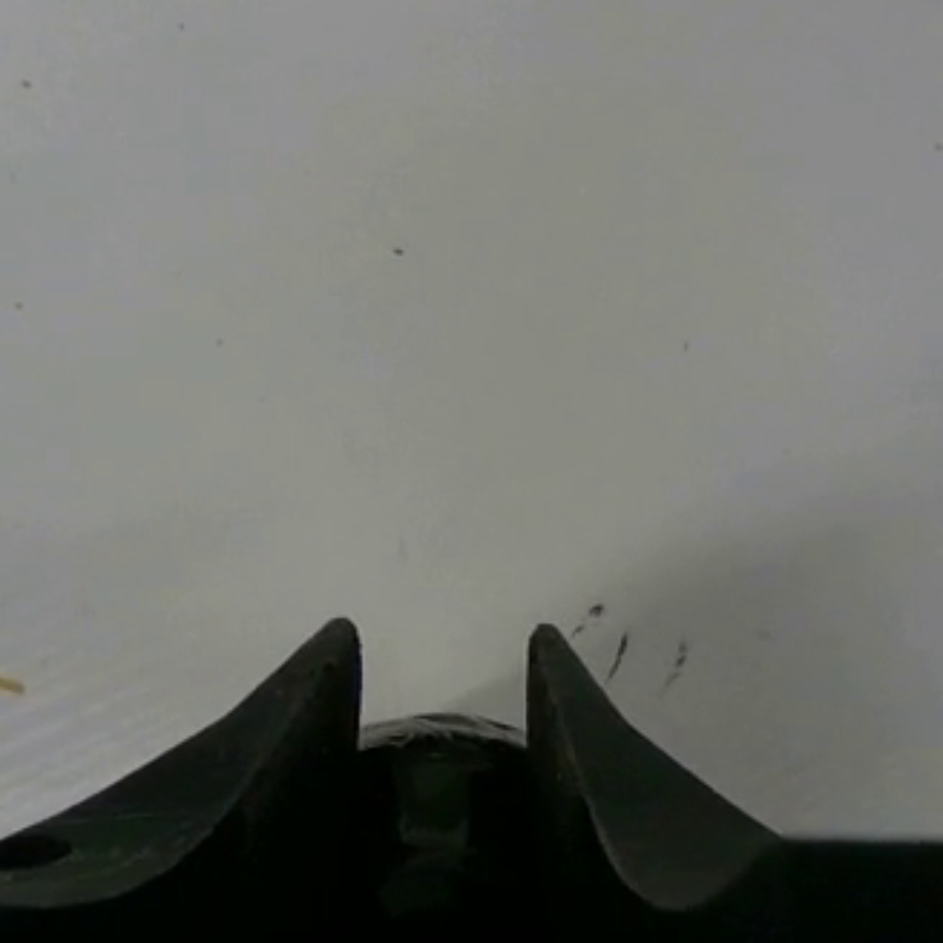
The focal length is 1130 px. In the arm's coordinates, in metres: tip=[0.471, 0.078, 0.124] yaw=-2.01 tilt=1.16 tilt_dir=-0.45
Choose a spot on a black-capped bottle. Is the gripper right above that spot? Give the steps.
Black-capped bottle: pixel (444, 794)
Spot straight below the gripper: (450, 731)
Error right in the image: about 0.001 m
Error up in the image: about -0.019 m
Image right, in the arm's axes = (cos(yaw), sin(yaw)) = (cos(-2.01), sin(-2.01)) = (-0.425, -0.905)
Image up, in the arm's axes = (-sin(yaw), cos(yaw)) = (0.905, -0.425)
Move = error right * image right + error up * image up = 0.001 * (-0.425, -0.905) + (-0.019) * (0.905, -0.425) = (-0.018, 0.007) m
Goal = tip + move = (0.471, 0.078) + (-0.018, 0.007) = (0.453, 0.085) m
Length of the move = sqrt((-0.018)^2 + 0.007^2) = 0.019 m
Lined up (within 0.02 m)? 0.019 < 0.02, so yes
